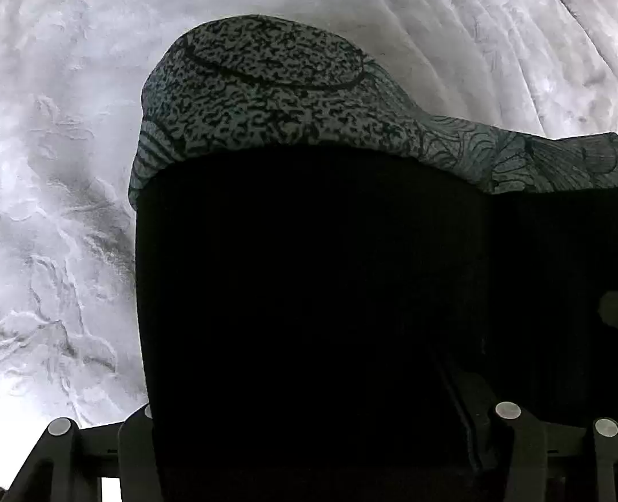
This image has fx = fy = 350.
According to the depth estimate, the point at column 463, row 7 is 316 mm from the camera.
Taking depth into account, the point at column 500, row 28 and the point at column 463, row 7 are 59 mm apart.
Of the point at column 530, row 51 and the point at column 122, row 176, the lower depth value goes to the point at column 122, row 176.
